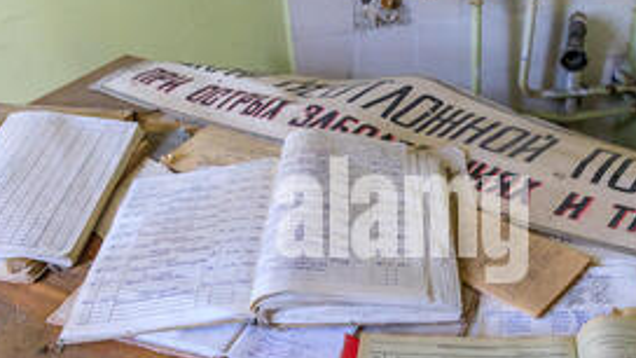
Measured from the camera, the open notebook at pixel 258,249 is 74 cm away.
Measured from the camera, the metal pipe on wall at pixel 475,17 is 147 cm away.
Measured from the camera, the spot at 188,291 is 71 cm away.
Measured from the camera, the spot at 73,24 is 137 cm away.
